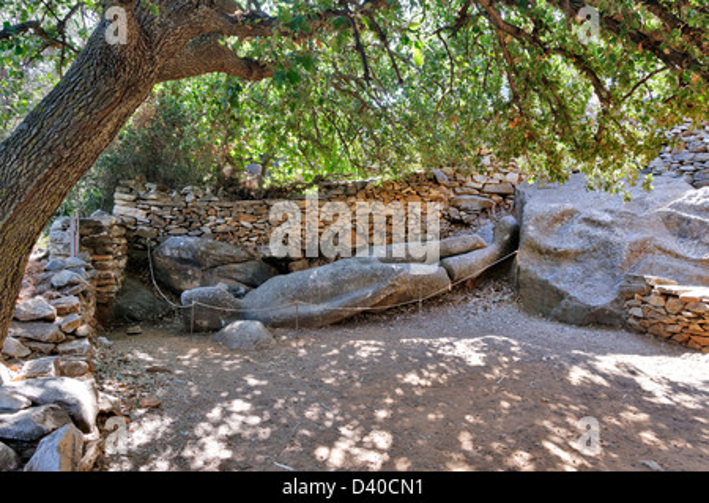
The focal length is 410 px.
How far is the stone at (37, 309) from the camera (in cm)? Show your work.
Edges: (14, 311), (56, 309)
True size ≈ 36.0 cm
Size in pixels = √((56 - 14)² + (311 - 309)²) = 42 px
Depth = focal length · true size / size in pixels = 410 · 36.0 / 42 = 351.4 cm
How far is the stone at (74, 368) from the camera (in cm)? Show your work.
Edges: (57, 368), (91, 368)
True size ≈ 24.7 cm
Size in pixels = 91 - 57 = 34 px
Depth = focal length · true size / size in pixels = 410 · 24.7 / 34 = 297.9 cm
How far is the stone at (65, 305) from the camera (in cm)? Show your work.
Edges: (53, 307), (80, 302)
True size ≈ 25.7 cm
Size in pixels = √((80 - 53)² + (307 - 302)²) = 27 px
Depth = focal length · true size / size in pixels = 410 · 25.7 / 27 = 390.3 cm
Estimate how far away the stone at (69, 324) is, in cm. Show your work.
Edges: (59, 327), (82, 317)
True size ≈ 22.1 cm
Size in pixels = √((82 - 59)² + (327 - 317)²) = 25 px
Depth = focal length · true size / size in pixels = 410 · 22.1 / 25 = 362.4 cm
